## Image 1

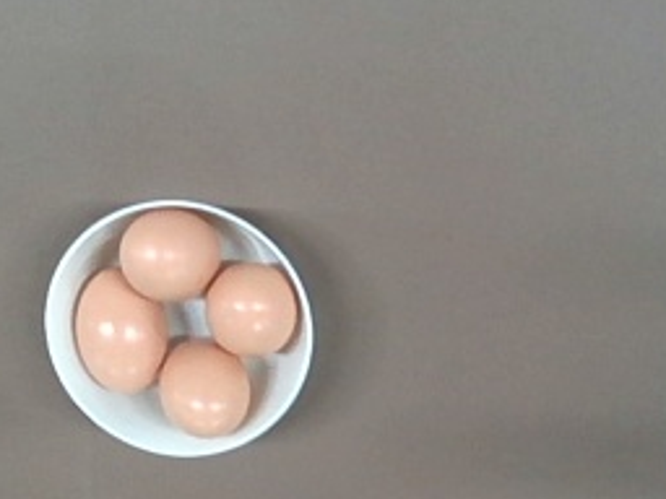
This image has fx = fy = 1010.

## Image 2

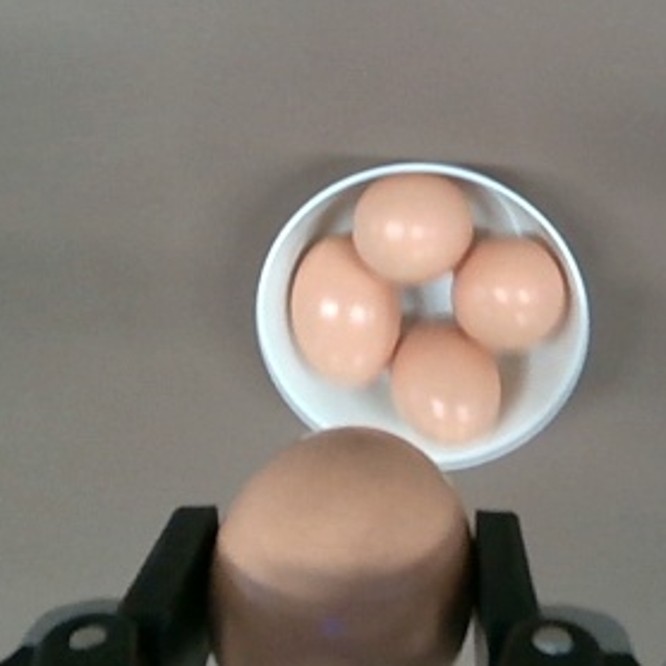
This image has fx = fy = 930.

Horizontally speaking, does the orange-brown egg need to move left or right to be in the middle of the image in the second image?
left

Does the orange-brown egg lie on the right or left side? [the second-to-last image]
left

